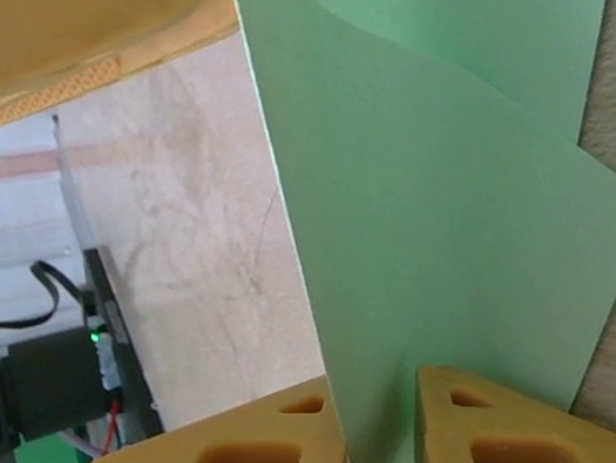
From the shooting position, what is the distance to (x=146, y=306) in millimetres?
362

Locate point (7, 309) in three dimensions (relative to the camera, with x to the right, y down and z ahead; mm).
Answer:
(-332, 84, 784)

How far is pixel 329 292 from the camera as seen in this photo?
0.074 m

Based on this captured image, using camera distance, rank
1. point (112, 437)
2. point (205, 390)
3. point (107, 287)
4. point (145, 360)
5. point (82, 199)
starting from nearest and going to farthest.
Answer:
1. point (205, 390)
2. point (145, 360)
3. point (112, 437)
4. point (107, 287)
5. point (82, 199)

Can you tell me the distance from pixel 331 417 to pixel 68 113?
0.523m

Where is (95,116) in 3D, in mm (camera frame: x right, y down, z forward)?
(-128, -71, 410)

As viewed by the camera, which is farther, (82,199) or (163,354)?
(82,199)

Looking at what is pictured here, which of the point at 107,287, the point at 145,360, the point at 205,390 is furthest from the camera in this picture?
the point at 107,287

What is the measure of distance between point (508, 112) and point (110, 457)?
0.056m

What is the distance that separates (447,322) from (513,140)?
2.5 cm

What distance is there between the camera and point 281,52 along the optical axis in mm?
65

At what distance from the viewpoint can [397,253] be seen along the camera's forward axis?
0.257ft

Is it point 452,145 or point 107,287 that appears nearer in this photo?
point 452,145

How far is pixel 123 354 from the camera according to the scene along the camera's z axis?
440mm

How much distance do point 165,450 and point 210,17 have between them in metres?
0.045

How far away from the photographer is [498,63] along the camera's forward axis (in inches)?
2.75

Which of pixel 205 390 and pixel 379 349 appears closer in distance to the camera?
pixel 379 349

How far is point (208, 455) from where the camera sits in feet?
0.246

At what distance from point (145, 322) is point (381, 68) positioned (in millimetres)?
329

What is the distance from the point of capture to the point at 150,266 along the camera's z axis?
32.8 cm

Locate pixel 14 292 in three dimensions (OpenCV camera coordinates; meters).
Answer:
(-0.323, 0.065, 0.777)

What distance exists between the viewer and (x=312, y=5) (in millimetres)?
67
